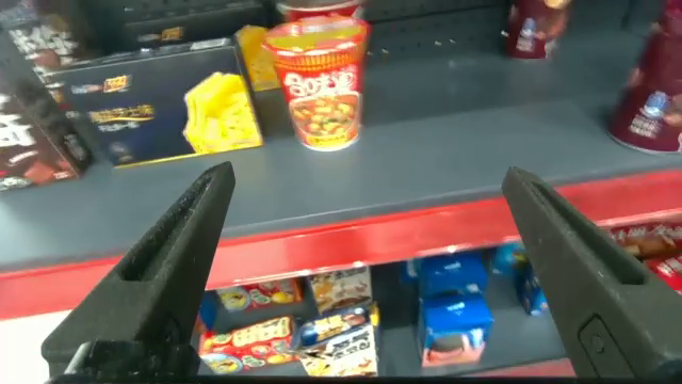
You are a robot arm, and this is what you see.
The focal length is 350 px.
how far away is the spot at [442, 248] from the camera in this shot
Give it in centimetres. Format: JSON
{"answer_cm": 28.4}
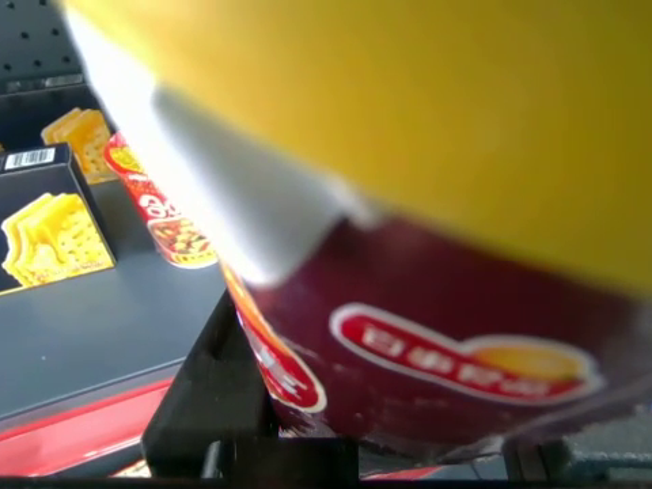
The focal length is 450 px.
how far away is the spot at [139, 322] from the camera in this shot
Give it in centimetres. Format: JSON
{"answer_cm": 32.7}
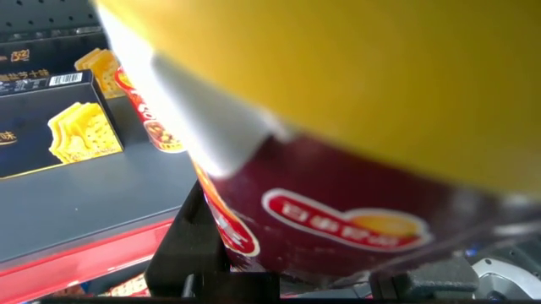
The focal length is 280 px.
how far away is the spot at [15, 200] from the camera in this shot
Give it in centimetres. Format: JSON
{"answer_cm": 28.6}
